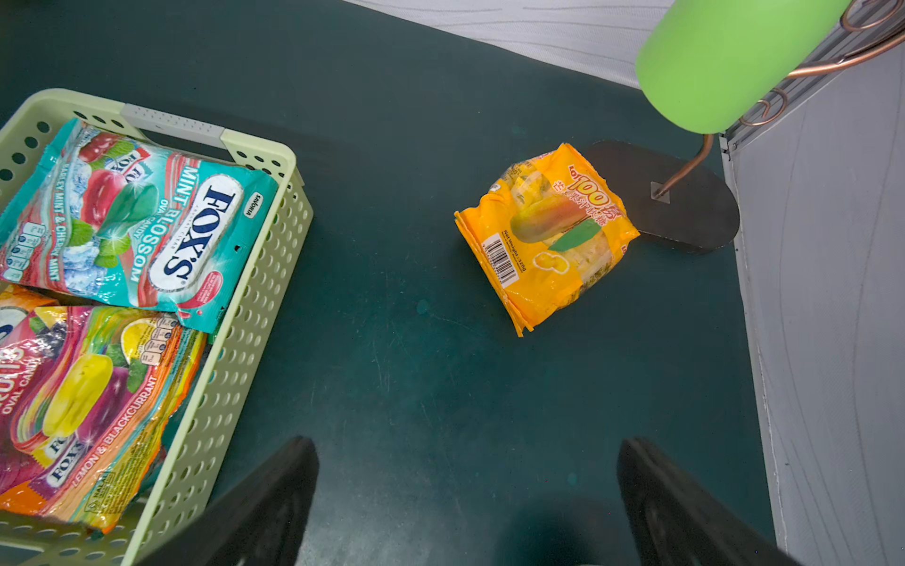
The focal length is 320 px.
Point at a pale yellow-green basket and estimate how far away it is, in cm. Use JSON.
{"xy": [212, 407], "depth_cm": 23.1}
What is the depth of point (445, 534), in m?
0.275
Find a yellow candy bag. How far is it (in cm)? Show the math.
Location: (548, 230)
Endpoints: (503, 175), (585, 289)
Size in pixels = sqrt((585 - 503)^2 + (289 - 175)^2) = 140 px
Actual size: about 14.3 cm
Depth = focal length * actual size / size in pixels = 320 * 14.3 / 140 = 32.7 cm
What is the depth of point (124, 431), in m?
0.219
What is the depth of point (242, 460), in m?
0.270
